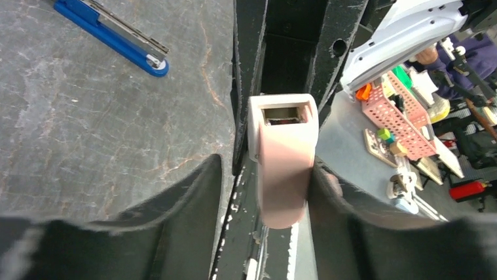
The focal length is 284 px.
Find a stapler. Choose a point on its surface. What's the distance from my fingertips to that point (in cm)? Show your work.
Where the fingertips would meet: pixel (262, 158), depth: about 14.9 cm
Stapler: pixel (105, 23), depth: about 36.4 cm
Forward = object depth - fingertip depth = 36.4 - 14.9 = 21.5 cm
Right of the fingertips: about -20.7 cm
Down from the fingertips: about -14.8 cm
Straight-line distance = sqrt(forward^2 + right^2 + down^2) = sqrt(21.5^2 + (-20.7)^2 + (-14.8)^2) = 33.3 cm
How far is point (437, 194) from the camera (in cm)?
315.5
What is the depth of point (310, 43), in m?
0.179
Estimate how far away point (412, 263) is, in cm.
4.5
